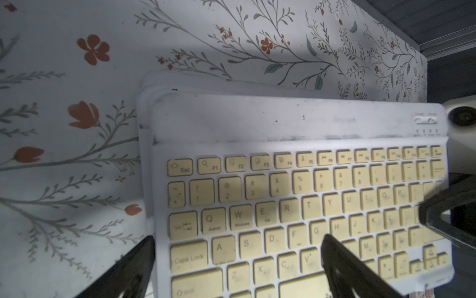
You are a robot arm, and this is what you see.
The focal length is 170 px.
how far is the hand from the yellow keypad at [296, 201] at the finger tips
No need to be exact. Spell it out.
Five centimetres.
